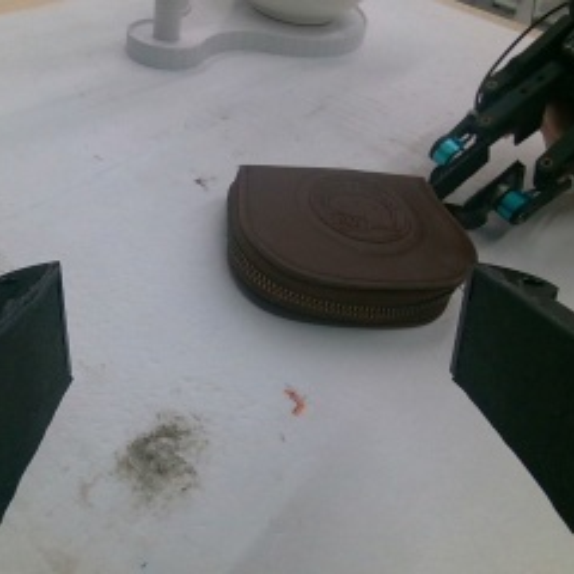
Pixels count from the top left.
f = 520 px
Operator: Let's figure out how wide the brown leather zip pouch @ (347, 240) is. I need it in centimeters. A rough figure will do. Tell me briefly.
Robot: roughly 11 centimeters
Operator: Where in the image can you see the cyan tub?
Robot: I don't see any cyan tub in this image.
